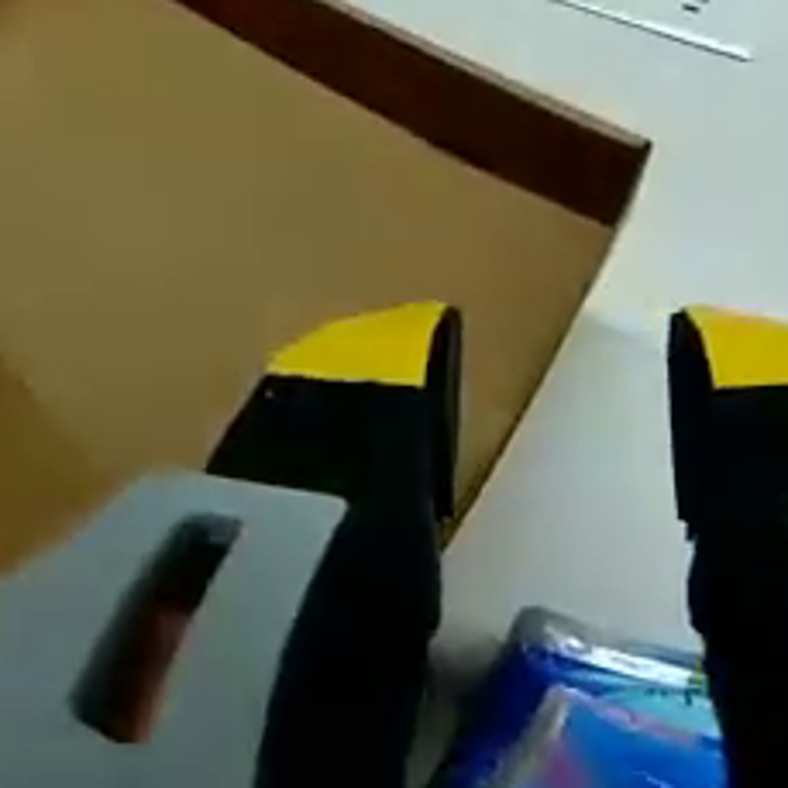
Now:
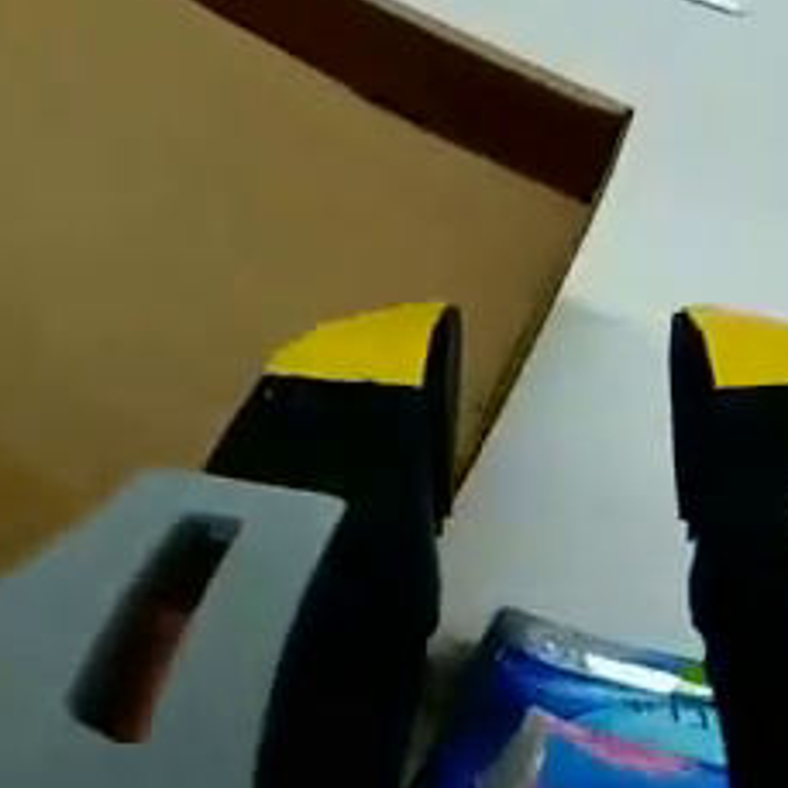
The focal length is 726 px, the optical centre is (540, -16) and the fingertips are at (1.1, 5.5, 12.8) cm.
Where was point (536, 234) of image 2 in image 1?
[560, 256]
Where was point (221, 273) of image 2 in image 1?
[281, 284]
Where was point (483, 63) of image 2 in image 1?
[512, 100]
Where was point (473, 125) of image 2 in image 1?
[502, 155]
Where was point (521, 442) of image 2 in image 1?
[540, 450]
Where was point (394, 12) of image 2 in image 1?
[432, 53]
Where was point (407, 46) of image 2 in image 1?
[443, 84]
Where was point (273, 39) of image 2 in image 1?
[331, 79]
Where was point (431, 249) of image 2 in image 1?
[460, 270]
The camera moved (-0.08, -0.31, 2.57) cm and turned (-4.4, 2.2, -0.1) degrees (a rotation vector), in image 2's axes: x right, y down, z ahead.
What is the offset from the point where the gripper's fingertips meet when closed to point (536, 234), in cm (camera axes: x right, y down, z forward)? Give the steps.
Same point in image 1: (560, 256)
Lens distortion: too large to triangulate
Depth ≈ 18.3 cm
Right of the camera ≈ -0.1 cm
Down from the camera ≈ 6.6 cm
Offset = (right, down, depth) - fingertips = (-0.1, 6.6, 18.3) - (1.1, 5.5, 12.8) = (-1.2, 1.1, 5.5) cm
Between the fingers? no
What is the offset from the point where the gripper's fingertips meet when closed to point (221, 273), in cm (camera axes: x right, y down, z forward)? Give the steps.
Same point in image 1: (281, 284)
Lens distortion: large, but it mostly cancels out here
With the camera's turn undone = (281, 284) rotated by (4.4, -2.2, 0.1) degrees = (256, 224)
Shift in y = 224 - 273 = -49 px
Pixels from centre = 224 - (-16) = 240 px
Depth = (focal length * move down - pixels from centre * move ahead) / shift = (726 * (-0.31) - 240 * 2.57) / (-49) = (-225.06 - 616.8) / (-49) = -841.86 / (-49) = 17.2 cm
Right of the camera ≈ -8.7 cm
Down from the camera ≈ 7.9 cm
Offset = (right, down, depth) - fingertips = (-8.7, 7.9, 17.2) - (1.1, 5.5, 12.8) = (-9.8, 2.4, 4.4) cm
Between the fingers? no
